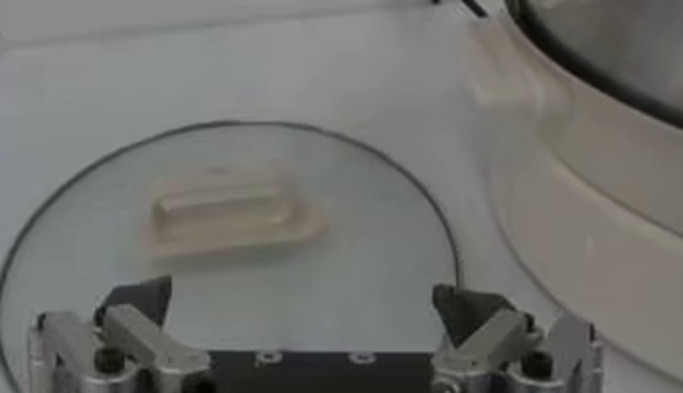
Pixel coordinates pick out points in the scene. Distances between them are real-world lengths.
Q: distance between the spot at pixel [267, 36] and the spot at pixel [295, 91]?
~99 millimetres
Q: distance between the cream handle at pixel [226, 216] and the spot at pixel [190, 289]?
~48 millimetres
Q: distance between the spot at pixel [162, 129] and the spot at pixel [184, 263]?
~145 millimetres
